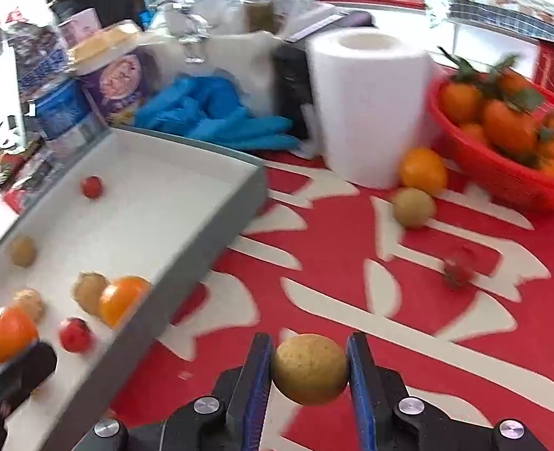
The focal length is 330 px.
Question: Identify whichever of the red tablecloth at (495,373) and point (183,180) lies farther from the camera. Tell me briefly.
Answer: Looks like point (183,180).

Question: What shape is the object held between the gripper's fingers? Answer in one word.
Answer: Round

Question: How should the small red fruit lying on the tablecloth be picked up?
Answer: Grip it lightly and lift it slowly so that it isn't squashed.

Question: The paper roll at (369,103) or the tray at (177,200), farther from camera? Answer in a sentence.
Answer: The tray is the more distant one.

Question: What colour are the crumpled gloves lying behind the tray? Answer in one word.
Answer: Blue

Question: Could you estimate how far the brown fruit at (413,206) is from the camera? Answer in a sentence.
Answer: Its depth is about 7.6 in.

